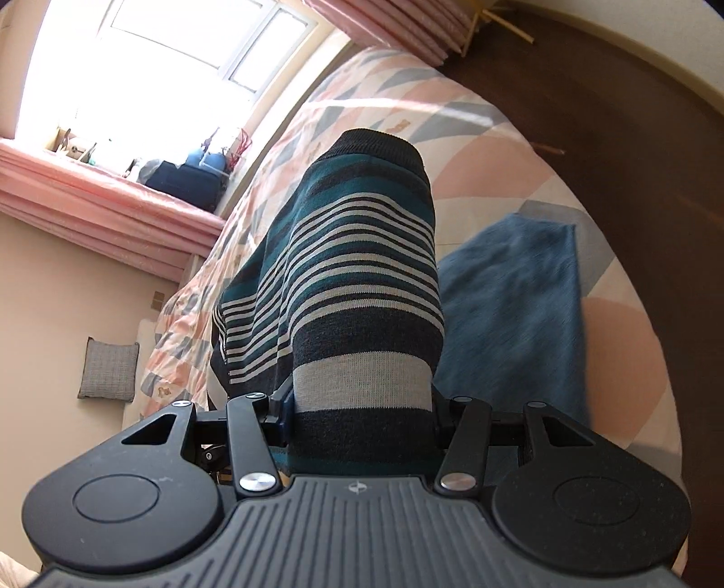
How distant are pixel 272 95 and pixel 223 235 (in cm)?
139.6

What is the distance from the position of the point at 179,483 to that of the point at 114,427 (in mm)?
2289

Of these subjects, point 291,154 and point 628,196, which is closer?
point 628,196

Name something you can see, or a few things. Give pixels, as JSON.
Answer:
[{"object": "blue garment", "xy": [521, 308]}]

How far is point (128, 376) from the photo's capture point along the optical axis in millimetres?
1724

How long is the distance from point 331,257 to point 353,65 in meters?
1.086

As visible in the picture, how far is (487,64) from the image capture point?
1.235m

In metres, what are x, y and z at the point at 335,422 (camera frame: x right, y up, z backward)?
(-0.007, -0.034, -0.095)

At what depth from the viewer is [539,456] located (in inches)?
2.44

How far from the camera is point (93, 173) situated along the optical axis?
158.2 centimetres

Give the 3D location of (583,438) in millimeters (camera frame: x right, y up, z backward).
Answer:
(57, -34, -69)

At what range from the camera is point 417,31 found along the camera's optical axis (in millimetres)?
1249

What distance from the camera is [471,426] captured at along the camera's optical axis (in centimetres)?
8.1

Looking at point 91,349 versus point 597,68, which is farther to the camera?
point 91,349

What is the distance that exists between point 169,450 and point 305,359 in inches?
2.13

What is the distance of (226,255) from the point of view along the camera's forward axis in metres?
1.261

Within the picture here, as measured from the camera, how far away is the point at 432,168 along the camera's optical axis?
474mm
